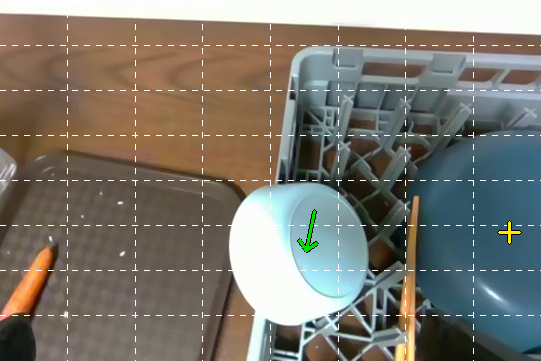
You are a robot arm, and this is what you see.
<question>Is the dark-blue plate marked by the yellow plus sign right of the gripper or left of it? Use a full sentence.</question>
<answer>Compared with the jaws, the dark-blue plate marked by the yellow plus sign is off to the right.</answer>
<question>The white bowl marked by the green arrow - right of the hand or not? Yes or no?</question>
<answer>Yes</answer>
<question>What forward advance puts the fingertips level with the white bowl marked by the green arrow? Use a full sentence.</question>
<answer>In the gripper's forward direction, the gap from the tips to the white bowl marked by the green arrow measures 16.0 centimeters.</answer>
